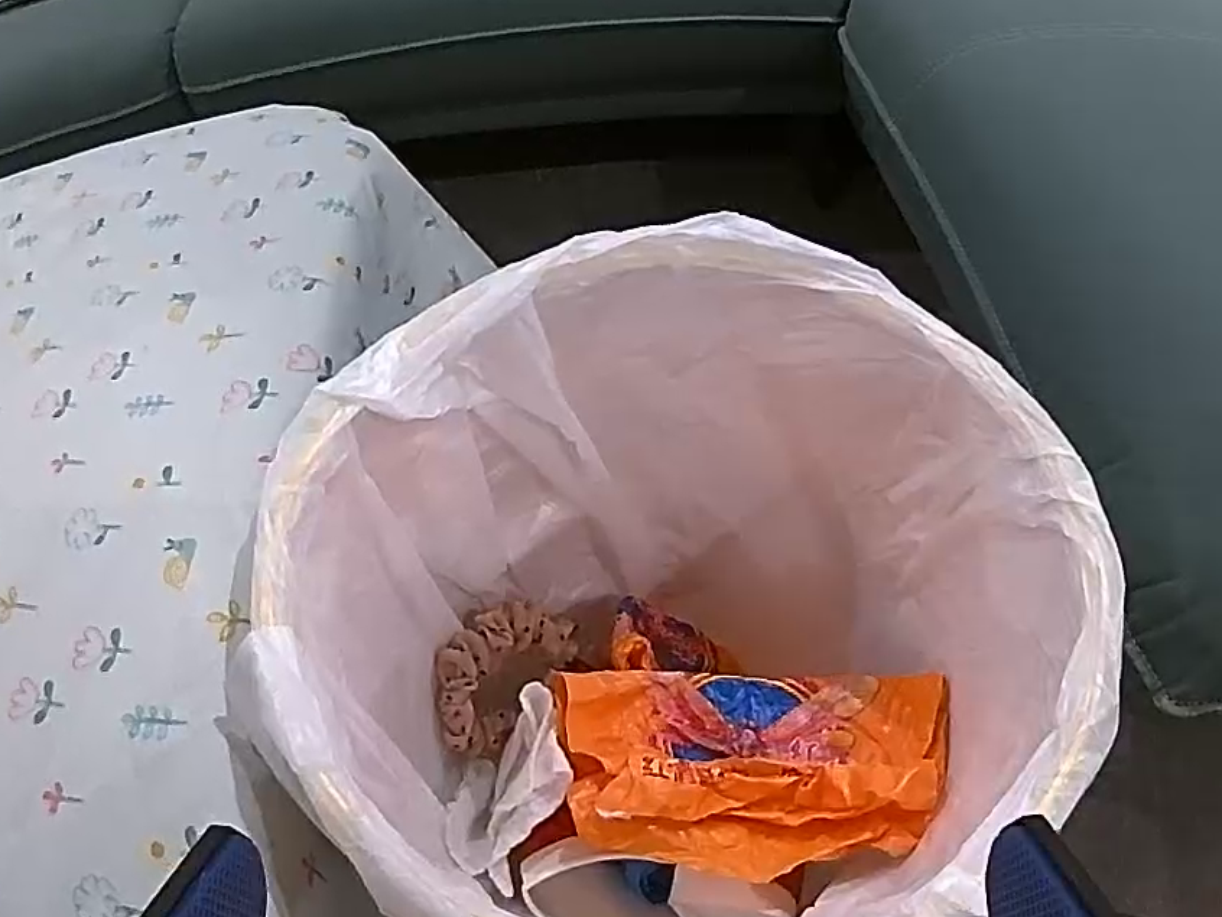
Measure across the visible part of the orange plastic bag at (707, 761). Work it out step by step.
True size ≈ 14.0 cm
Edges: (559, 743), (944, 792)
Size in pixels = √((944 − 559)² + (792 − 743)²) = 388 px
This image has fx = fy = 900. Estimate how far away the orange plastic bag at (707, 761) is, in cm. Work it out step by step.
Distance = focal length × true size ÷ size in pixels = 900 × 14.0 ÷ 388 = 32.5 cm
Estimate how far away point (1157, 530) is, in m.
0.404
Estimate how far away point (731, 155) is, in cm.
112.2
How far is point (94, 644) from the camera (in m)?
0.257
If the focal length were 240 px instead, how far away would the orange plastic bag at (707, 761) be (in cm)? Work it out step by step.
Distance = focal length × true size ÷ size in pixels = 240 × 14.0 ÷ 388 = 8.7 cm
